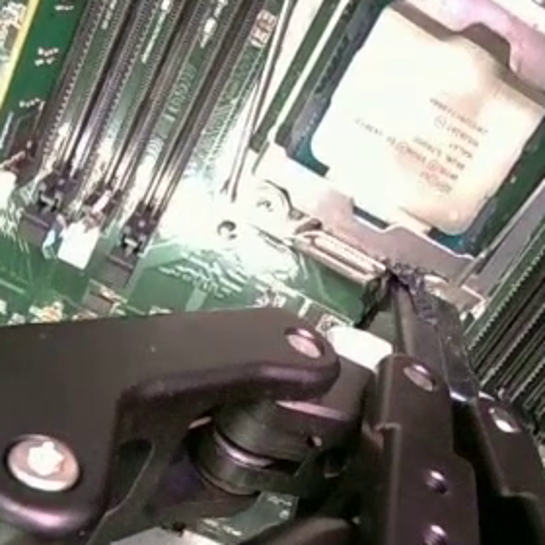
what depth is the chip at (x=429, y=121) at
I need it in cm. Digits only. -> 17.4
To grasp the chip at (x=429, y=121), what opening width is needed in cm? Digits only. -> 4.4
